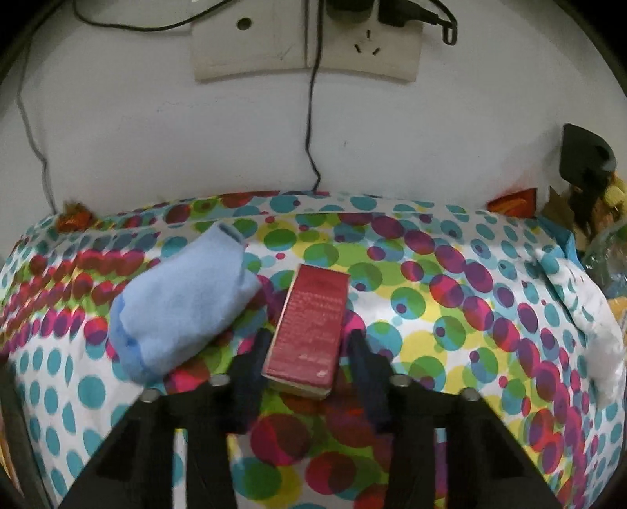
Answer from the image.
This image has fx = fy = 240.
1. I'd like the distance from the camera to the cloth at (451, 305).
Estimated at 5.6 inches.
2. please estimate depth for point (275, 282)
Approximately 6.1 inches.
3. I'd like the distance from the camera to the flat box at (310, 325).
Maybe 4.1 inches.
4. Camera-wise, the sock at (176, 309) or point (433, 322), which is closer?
The sock at (176, 309), it seems.
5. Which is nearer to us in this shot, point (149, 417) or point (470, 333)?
Closer: point (149, 417)
